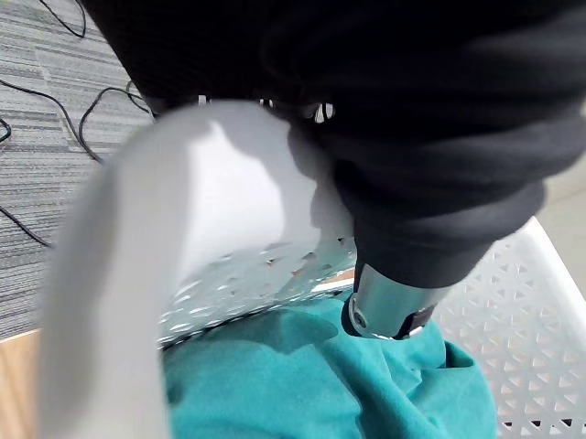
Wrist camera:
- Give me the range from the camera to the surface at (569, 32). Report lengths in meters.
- The camera is 0.039 meters from the surface at (569, 32).
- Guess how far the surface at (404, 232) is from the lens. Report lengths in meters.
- I'd estimate 0.058 meters.
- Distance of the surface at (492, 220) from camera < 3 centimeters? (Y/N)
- N
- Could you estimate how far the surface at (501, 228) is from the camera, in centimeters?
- It's roughly 6.3 centimeters from the lens.
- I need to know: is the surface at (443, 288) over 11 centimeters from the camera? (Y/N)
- N
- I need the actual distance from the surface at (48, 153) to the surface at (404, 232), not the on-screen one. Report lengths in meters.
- Somewhere around 0.790 meters.
